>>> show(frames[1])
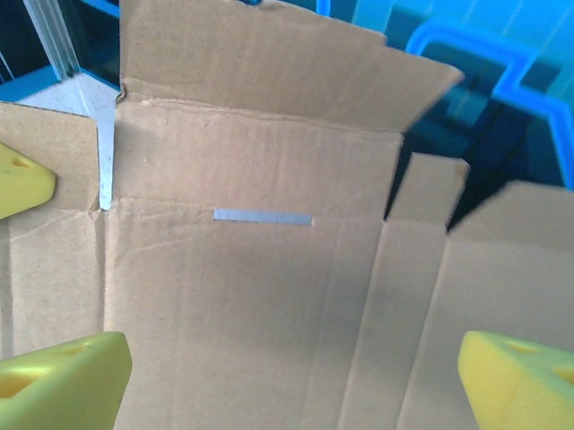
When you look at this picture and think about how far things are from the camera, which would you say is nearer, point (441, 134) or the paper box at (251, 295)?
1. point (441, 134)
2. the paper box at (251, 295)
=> 2
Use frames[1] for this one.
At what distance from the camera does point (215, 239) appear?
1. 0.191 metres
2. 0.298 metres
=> 1
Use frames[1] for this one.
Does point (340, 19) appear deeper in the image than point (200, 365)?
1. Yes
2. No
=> 1
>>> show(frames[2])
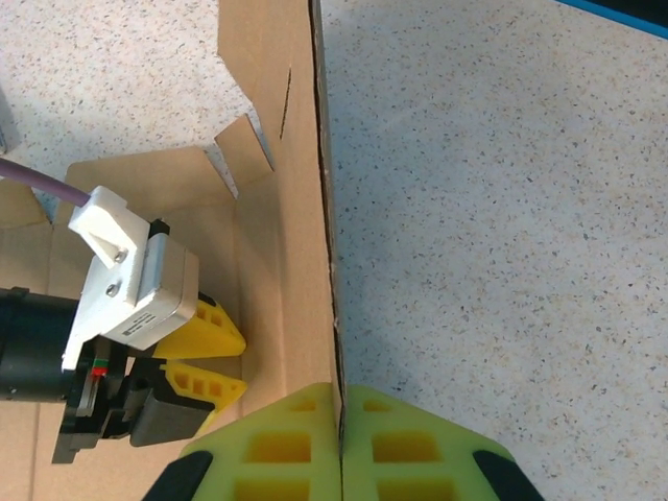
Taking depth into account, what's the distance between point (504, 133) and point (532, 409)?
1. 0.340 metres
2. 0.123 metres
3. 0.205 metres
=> 3
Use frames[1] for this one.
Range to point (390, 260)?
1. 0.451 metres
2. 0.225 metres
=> 2
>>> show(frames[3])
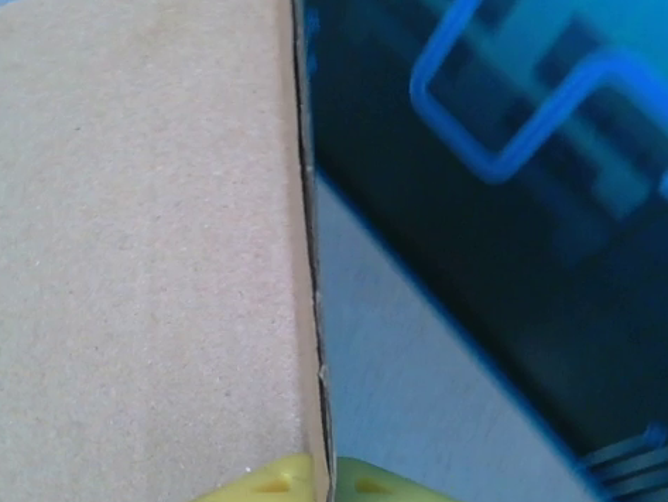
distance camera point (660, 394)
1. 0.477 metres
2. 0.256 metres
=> 1
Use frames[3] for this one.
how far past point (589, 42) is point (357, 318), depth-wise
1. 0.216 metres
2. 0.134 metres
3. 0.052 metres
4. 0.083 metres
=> 2
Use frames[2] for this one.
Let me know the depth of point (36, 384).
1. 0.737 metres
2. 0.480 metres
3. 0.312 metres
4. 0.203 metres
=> 4
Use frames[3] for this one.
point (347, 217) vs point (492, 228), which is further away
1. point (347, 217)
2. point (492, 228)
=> 1
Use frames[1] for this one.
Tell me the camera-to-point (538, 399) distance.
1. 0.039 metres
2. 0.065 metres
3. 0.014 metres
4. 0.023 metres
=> 2
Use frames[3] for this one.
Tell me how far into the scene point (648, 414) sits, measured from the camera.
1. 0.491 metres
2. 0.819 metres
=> 1
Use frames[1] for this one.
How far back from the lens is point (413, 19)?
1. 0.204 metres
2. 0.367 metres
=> 2
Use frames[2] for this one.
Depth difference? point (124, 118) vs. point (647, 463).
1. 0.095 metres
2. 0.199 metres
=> 1
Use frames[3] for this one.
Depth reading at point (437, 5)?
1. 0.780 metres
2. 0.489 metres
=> 2
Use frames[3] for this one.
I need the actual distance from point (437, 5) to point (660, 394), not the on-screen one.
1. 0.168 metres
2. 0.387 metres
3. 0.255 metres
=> 2
